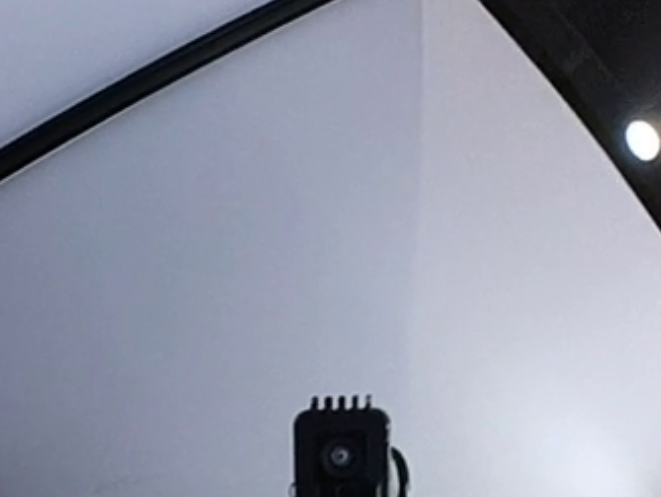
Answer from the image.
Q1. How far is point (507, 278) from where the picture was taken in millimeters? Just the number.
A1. 868

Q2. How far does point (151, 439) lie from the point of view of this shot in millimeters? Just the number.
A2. 804

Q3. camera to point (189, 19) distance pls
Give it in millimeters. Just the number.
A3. 892

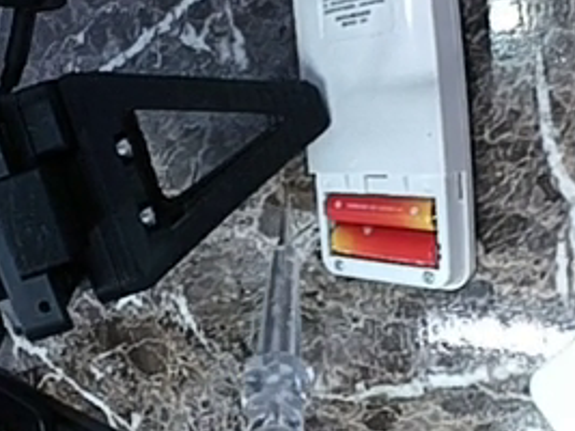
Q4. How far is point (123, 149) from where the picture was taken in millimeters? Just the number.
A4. 216

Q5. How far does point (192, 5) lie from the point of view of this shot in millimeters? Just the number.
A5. 295

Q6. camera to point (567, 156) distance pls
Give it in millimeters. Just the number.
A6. 193

